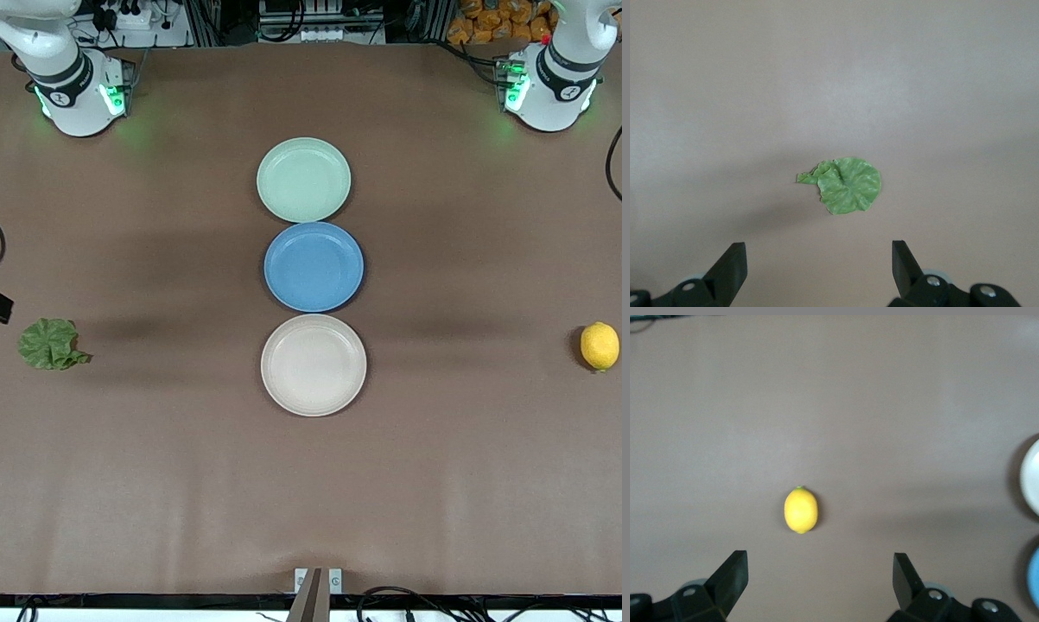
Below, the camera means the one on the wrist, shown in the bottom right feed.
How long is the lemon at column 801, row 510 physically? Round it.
4 inches.

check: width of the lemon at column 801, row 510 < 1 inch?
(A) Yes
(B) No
B

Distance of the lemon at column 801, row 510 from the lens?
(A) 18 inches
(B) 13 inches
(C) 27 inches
A

